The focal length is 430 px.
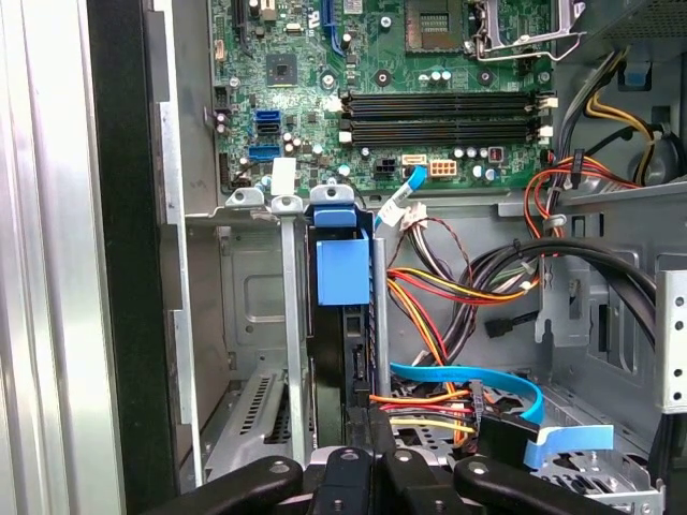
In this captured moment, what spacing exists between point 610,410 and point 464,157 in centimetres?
19.2

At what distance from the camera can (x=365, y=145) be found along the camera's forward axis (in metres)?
0.300

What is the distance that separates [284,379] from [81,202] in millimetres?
204

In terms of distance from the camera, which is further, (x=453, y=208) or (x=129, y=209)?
(x=453, y=208)

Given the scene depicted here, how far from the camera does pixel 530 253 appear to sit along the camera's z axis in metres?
0.275

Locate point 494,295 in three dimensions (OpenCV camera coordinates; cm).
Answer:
(9.2, 2.0, 25.8)

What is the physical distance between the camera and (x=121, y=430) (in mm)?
155

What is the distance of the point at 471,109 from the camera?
0.303 metres

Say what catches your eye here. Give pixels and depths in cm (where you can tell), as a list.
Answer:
- light blue flat cable [472,380]
- disk [341,355]: 17.8 cm

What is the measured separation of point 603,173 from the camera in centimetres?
27.3

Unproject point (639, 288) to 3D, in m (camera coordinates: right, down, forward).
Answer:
(0.156, 0.013, 0.221)

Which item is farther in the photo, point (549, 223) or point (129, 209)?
point (549, 223)

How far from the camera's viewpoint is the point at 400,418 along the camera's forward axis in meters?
0.179

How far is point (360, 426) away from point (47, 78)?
0.337m

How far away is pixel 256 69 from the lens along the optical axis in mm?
299

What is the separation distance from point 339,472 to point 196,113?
23.8cm

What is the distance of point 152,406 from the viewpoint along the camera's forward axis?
155mm

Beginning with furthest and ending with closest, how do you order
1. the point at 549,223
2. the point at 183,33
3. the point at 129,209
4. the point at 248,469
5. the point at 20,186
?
the point at 20,186
the point at 549,223
the point at 183,33
the point at 129,209
the point at 248,469
